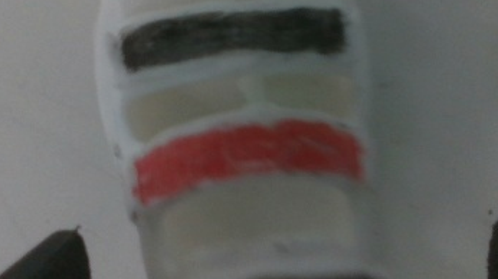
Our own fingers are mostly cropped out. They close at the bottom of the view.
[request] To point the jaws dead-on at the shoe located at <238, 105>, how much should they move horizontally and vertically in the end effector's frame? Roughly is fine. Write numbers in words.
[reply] Left by zero inches, up by one inch.
